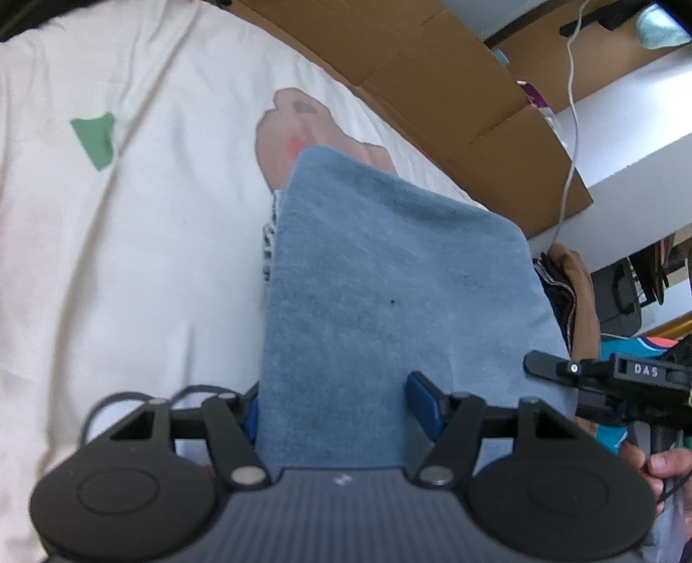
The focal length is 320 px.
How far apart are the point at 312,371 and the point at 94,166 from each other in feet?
0.534

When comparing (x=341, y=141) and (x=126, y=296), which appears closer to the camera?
(x=126, y=296)

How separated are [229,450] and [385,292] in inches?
4.47

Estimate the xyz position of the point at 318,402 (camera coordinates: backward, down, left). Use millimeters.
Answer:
(-120, 38, 11)

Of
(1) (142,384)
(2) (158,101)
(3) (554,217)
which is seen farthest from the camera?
(3) (554,217)

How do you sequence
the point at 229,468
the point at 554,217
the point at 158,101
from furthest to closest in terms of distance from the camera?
the point at 554,217
the point at 158,101
the point at 229,468

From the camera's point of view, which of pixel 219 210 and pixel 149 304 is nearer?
pixel 149 304

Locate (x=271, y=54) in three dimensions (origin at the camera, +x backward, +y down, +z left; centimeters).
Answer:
(-27.5, -28.4, 8.5)

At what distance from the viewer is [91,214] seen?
0.120 metres

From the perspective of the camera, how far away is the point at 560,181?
0.447 m

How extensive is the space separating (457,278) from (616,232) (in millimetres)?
581

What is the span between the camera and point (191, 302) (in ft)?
0.485

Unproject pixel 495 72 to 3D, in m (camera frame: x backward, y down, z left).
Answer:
(-0.365, -0.367, -0.235)

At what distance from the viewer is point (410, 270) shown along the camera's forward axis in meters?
0.182

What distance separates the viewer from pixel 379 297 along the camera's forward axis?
0.157 meters

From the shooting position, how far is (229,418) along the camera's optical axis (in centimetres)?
8.1

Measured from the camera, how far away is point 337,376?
128mm

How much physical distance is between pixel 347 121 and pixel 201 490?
363mm

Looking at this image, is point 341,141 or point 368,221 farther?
point 341,141

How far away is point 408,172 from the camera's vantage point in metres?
0.382

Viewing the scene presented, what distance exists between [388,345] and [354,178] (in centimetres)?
10.0

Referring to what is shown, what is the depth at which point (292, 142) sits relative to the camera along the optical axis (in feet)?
0.792

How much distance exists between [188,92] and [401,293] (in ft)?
0.720
